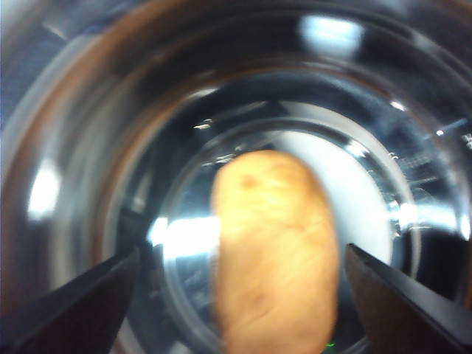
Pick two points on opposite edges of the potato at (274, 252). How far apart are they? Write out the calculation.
Physical size ≈ 4.4 cm
Endpoints: (219, 254), (337, 250)
Size in pixels = √((337 − 219)² + (254 − 250)²) = 118 px
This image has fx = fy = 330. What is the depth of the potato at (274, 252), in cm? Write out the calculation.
Depth = focal length × physical size ÷ size in pixels = 330 × 4.4 ÷ 118 = 12.3 cm
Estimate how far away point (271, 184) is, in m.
0.13
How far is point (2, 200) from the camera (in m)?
0.11
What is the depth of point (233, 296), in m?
0.12
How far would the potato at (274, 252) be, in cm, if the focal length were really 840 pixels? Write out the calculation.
Depth = focal length × physical size ÷ size in pixels = 840 × 4.4 ÷ 118 = 31.3 cm
